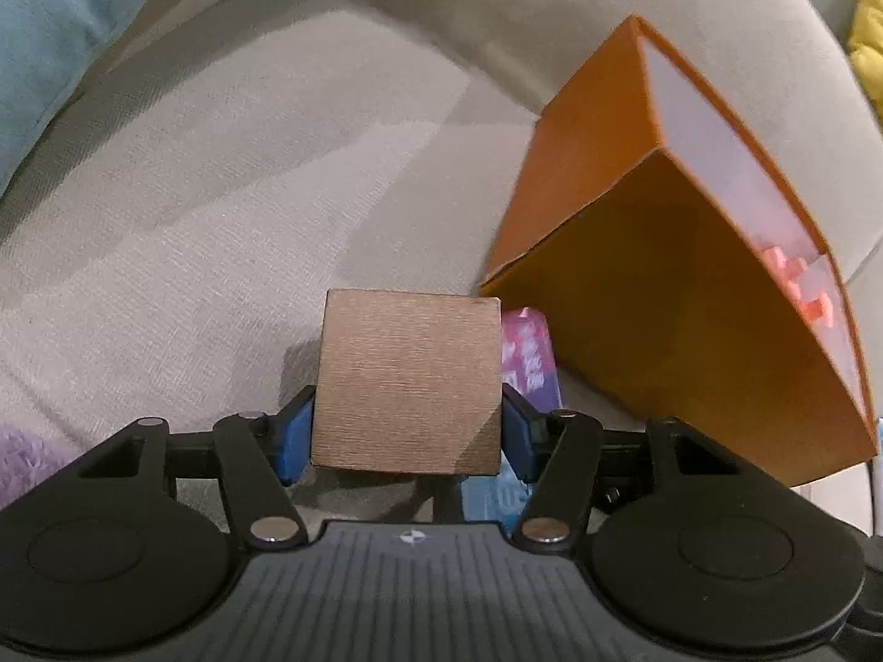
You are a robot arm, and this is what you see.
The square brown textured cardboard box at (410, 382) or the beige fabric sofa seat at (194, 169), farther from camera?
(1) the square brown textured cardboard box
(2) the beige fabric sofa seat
2

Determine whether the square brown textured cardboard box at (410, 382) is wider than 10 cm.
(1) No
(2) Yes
1

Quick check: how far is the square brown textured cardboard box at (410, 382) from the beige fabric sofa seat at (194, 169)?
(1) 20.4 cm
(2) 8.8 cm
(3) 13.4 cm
3

